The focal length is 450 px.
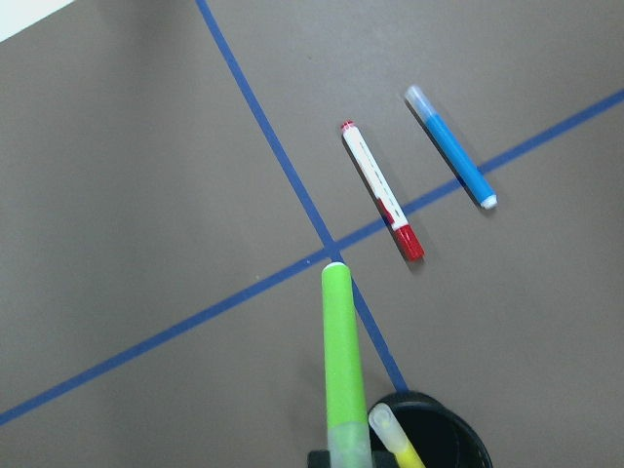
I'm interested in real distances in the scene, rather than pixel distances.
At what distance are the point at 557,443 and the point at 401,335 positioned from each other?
146mm

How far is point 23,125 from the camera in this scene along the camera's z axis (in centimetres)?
50.2

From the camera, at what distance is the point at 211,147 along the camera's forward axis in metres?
0.462

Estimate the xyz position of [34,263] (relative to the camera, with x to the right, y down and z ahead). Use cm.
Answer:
(-28.6, 3.2, 46.2)

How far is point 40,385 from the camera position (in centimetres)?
43.2

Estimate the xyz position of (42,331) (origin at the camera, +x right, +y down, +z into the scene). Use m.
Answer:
(-0.267, 0.098, 0.444)

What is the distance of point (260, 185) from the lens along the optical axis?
445 mm

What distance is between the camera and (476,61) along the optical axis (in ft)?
1.449

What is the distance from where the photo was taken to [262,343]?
410 millimetres

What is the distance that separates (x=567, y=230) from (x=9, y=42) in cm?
64.0

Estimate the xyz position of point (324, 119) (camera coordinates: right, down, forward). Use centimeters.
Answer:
(1.2, -11.3, 45.2)

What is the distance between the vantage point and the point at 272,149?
452 millimetres

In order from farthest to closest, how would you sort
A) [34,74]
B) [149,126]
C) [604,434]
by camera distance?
1. [34,74]
2. [149,126]
3. [604,434]

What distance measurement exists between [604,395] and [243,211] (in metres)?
0.349

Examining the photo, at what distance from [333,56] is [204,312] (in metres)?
0.290

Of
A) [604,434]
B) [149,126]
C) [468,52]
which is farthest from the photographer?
[149,126]

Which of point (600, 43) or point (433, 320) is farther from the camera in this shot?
point (600, 43)

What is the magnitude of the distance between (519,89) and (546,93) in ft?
0.081

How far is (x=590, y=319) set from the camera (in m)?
0.375

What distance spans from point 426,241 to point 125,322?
11.66 inches

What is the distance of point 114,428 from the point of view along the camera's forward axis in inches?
16.22

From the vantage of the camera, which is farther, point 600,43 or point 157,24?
point 157,24

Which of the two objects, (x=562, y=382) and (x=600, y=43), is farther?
(x=600, y=43)
